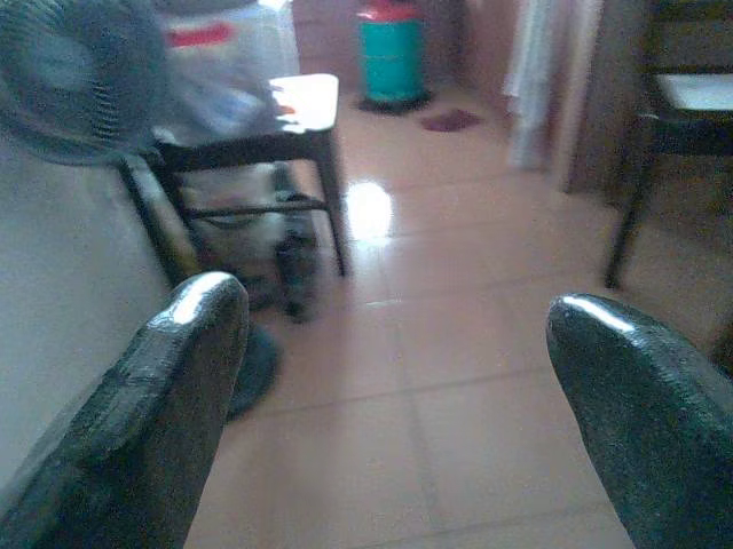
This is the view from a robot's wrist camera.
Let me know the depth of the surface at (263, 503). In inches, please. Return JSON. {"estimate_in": 32}
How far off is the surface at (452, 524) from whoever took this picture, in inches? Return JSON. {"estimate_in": 30}
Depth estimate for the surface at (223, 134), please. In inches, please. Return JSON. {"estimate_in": 39}
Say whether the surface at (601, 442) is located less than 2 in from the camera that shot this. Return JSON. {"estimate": false}
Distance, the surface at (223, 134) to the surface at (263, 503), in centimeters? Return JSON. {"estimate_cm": 73}
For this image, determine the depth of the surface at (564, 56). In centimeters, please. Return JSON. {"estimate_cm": 135}
